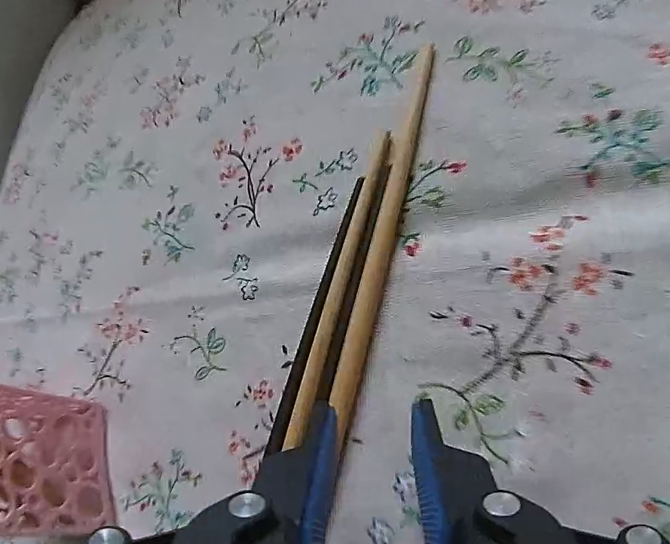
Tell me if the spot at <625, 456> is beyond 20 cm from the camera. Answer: No
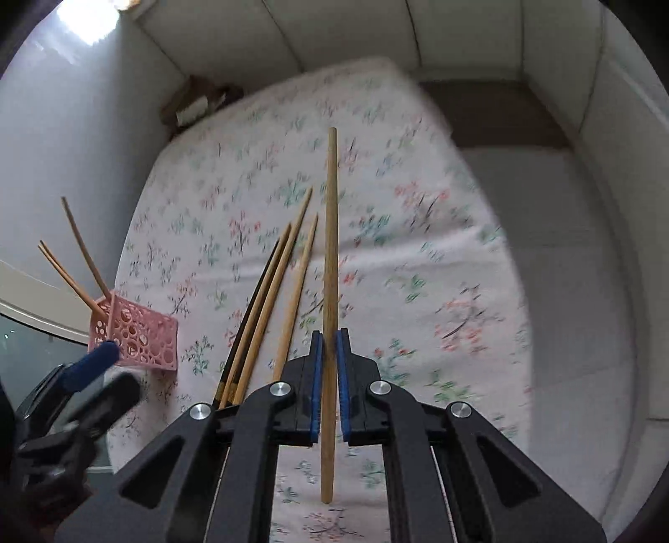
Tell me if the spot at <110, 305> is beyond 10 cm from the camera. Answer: Yes
